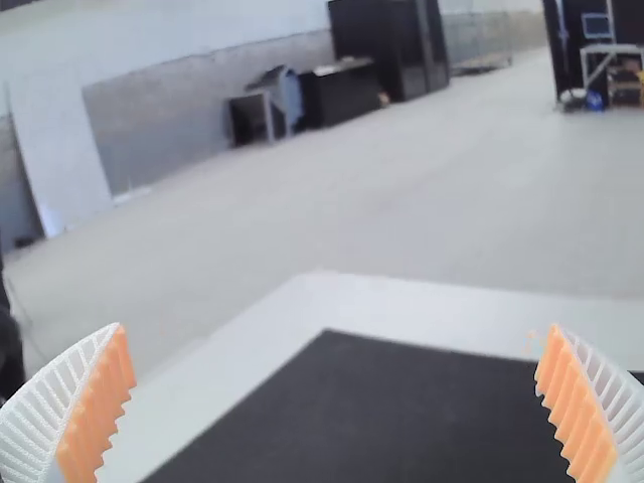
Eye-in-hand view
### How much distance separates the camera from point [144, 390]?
39.7 inches

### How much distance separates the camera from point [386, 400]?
34.0 inches

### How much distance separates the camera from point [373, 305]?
47.1 inches

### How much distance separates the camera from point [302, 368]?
39.5 inches

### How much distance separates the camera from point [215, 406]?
36.6 inches

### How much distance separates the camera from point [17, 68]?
118.2 inches

